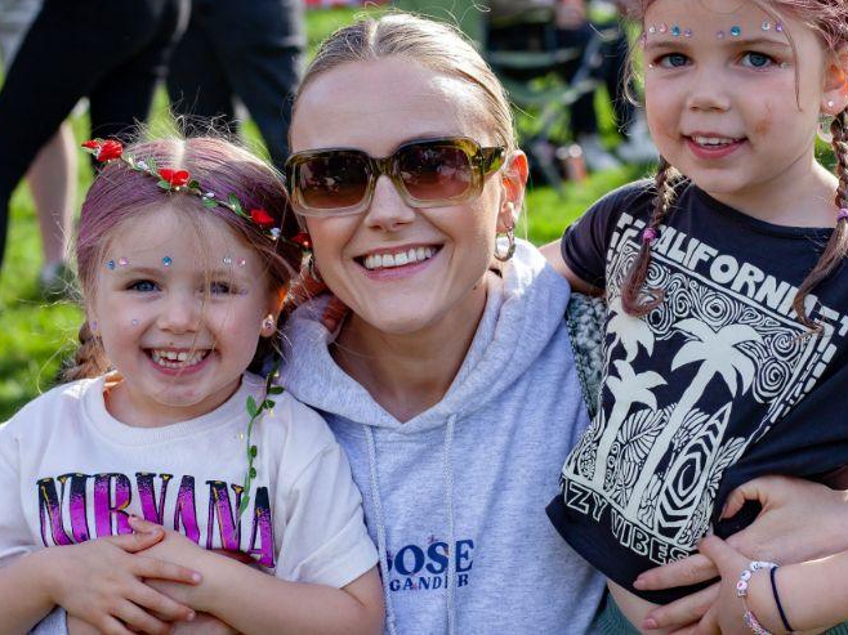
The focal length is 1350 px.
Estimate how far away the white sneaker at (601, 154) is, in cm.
868.8
